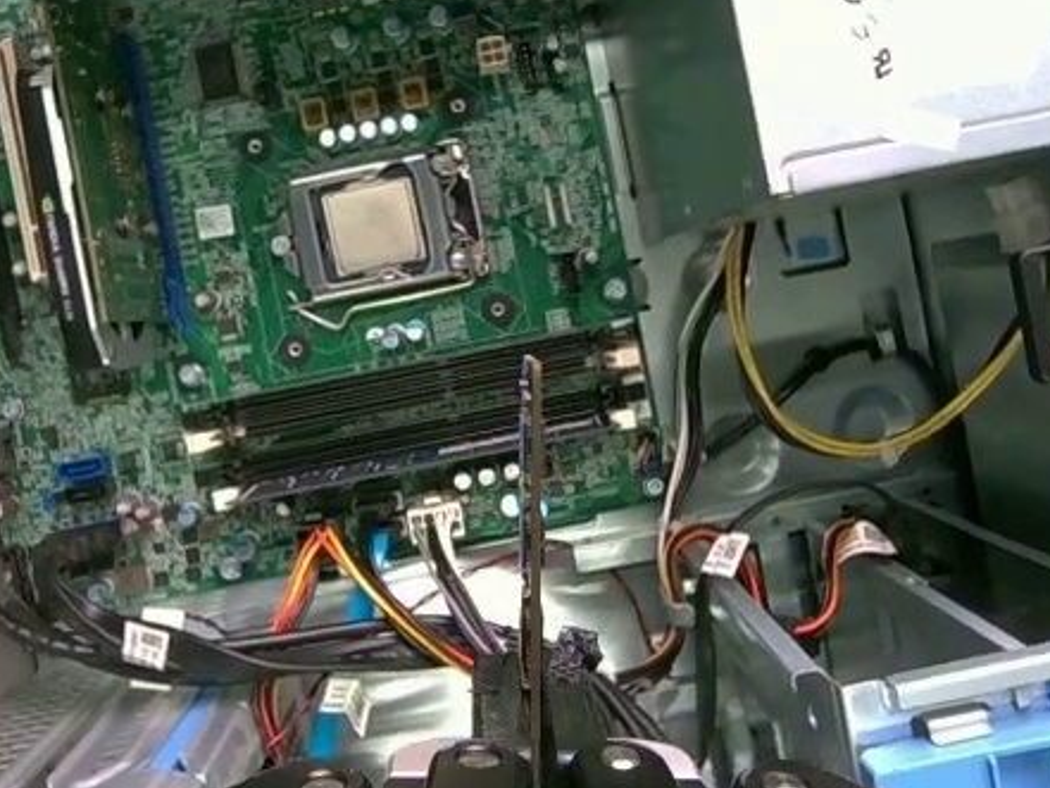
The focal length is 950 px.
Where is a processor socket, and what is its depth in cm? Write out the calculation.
Pixel: (382, 227)
Opposite edges: (293, 244), (477, 208)
Size in pixels = √((477 - 293)² + (244 - 208)²) = 187 px
True size ≈ 6.8 cm
Depth = focal length × true size / size in pixels = 950 × 6.8 / 187 = 34.5 cm
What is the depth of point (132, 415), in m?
0.344
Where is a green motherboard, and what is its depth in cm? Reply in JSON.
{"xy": [275, 194], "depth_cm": 34.4}
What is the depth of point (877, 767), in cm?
19.3
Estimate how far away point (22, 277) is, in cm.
33.7
